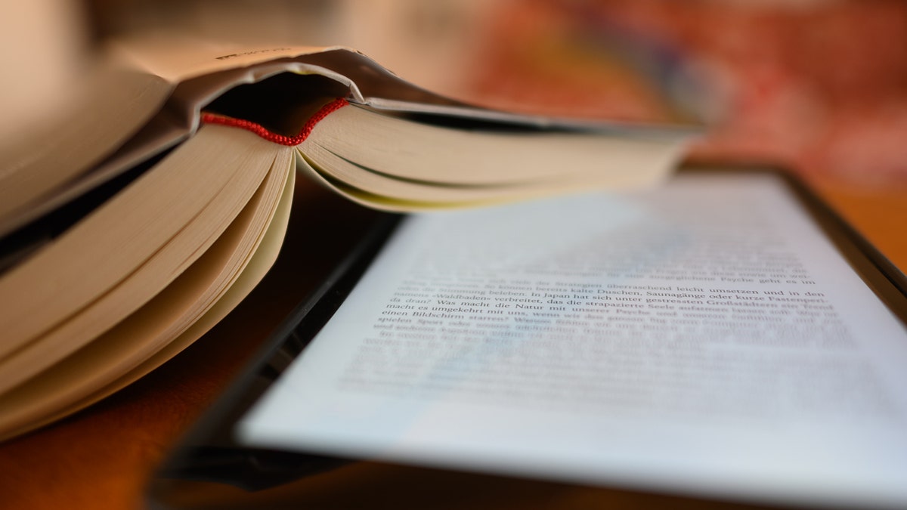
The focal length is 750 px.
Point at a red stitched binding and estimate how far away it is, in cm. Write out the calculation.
Pixel: (270, 134)
Opposite edges: (201, 121), (348, 103)
Size in pixels = √((348 - 201)² + (121 - 103)²) = 148 px
Actual size ≈ 2.8 cm
Depth = focal length · actual size / size in pixels = 750 · 2.8 / 148 = 14.2 cm
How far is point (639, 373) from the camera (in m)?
0.126
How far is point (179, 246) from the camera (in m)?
0.140
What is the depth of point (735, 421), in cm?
11.6
